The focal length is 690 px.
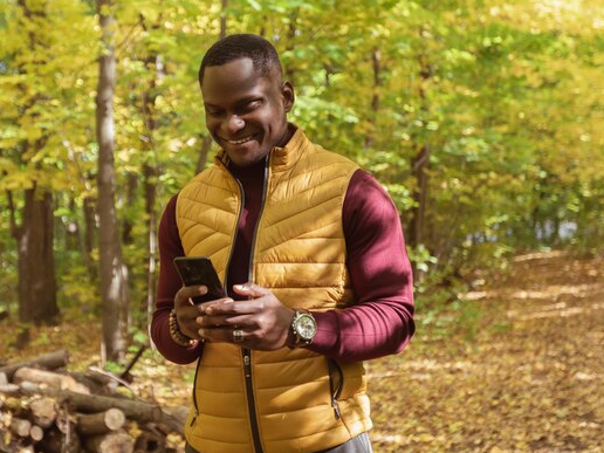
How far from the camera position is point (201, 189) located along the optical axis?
6.95 ft

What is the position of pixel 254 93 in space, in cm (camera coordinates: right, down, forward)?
(-13, -36, 184)

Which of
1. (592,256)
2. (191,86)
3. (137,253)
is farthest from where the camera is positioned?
(592,256)

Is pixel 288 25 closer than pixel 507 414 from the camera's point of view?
No

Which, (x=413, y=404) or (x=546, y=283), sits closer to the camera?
(x=413, y=404)

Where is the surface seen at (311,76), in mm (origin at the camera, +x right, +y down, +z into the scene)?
(167, -2499, 11459)

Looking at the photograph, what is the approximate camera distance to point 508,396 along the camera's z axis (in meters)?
8.44

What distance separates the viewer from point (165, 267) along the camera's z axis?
7.20 feet

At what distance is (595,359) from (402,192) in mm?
3983

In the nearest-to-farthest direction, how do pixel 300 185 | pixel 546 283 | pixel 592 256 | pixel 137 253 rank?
1. pixel 300 185
2. pixel 137 253
3. pixel 546 283
4. pixel 592 256

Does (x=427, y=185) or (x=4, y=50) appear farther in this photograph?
(x=427, y=185)

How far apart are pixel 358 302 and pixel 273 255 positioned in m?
0.27

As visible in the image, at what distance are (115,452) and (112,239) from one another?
431 cm

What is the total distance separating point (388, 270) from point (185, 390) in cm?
729

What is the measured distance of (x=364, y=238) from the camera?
6.01 ft

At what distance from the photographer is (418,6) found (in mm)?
10205

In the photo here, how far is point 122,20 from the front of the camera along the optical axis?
8389 mm

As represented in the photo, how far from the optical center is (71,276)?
1441 cm

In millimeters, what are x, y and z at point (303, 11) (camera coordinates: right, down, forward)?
(25, -2852, 9104)

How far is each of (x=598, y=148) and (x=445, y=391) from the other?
9.27m

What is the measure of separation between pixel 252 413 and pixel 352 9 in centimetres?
793

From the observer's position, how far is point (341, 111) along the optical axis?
29.9 ft

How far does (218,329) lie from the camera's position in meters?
1.61
